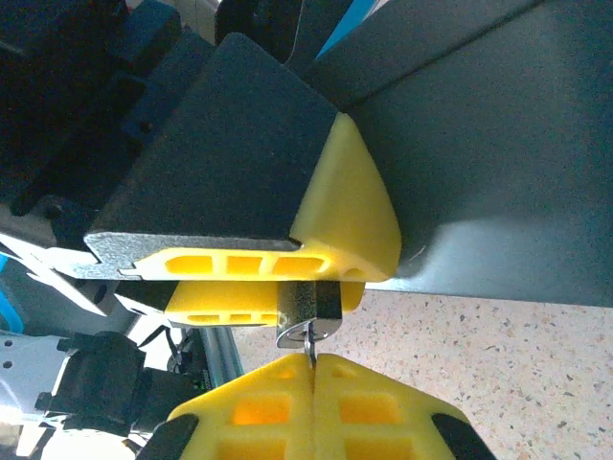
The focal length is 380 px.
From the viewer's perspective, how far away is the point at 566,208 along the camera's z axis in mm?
69

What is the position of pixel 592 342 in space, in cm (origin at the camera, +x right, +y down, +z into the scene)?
(13.8, 5.3, 18.0)

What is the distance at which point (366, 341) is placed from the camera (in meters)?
0.282

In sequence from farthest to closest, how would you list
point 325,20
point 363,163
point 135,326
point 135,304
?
point 135,326 → point 325,20 → point 135,304 → point 363,163

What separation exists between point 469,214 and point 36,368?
1.190 feet

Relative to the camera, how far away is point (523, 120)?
66 mm

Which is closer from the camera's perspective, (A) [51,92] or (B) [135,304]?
(A) [51,92]

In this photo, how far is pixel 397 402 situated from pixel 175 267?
52 mm

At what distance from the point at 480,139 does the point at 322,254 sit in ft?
0.128

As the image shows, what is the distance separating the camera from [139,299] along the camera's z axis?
11.0 cm

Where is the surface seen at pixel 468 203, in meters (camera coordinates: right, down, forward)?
(0.036, -0.007, 0.083)

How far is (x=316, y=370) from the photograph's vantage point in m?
0.080

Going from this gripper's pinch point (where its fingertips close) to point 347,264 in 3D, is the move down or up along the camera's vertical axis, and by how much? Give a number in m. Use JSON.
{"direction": "up", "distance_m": 0.028}

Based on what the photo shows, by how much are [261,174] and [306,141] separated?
0.043 ft

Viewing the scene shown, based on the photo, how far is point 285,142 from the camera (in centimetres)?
8.0

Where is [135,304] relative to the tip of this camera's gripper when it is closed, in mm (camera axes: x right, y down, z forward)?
(-53, -13, 19)

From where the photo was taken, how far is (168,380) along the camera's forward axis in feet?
1.278

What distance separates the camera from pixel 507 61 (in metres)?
0.064

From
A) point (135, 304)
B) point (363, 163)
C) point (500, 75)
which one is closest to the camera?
point (500, 75)

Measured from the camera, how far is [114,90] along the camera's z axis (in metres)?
0.084

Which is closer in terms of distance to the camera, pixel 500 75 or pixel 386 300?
pixel 500 75

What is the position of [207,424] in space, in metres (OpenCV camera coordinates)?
(-0.017, 0.031, 0.062)

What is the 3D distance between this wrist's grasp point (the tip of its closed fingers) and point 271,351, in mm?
282

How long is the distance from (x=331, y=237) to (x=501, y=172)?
0.119 feet

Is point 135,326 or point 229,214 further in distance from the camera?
point 135,326

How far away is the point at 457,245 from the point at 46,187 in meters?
0.091

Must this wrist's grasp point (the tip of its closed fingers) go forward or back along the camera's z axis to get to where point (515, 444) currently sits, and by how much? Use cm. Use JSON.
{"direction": "forward", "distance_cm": 9.3}
